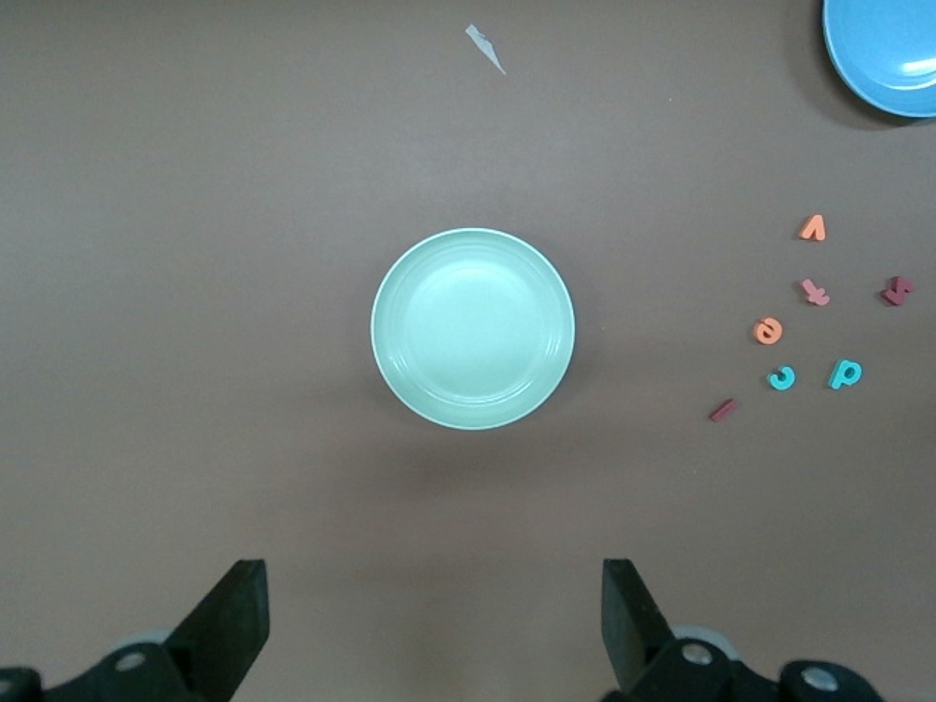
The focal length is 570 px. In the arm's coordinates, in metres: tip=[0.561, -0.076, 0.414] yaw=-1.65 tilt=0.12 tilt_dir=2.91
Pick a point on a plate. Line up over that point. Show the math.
Plate: at (473, 321)
Going straight down, the gripper lands at: (470, 333)
Gap right in the image: about 0.003 m
Gap up in the image: about 0.012 m
Image right, in the arm's axes = (cos(yaw), sin(yaw)) = (cos(-1.65), sin(-1.65)) = (-0.079, -0.997)
Image up, in the arm's axes = (-sin(yaw), cos(yaw)) = (0.997, -0.079)
Move = gap right * image right + gap up * image up = 0.003 * (-0.079, -0.997) + 0.012 * (0.997, -0.079) = (0.012, -0.004) m
New position = tip + move = (0.561, -0.076) + (0.012, -0.004) = (0.573, -0.080) m
Distance to move = sqrt(0.012^2 + (-0.004)^2) = 0.013 m
Already lined up (within 0.02 m)? 0.013 < 0.02, so yes
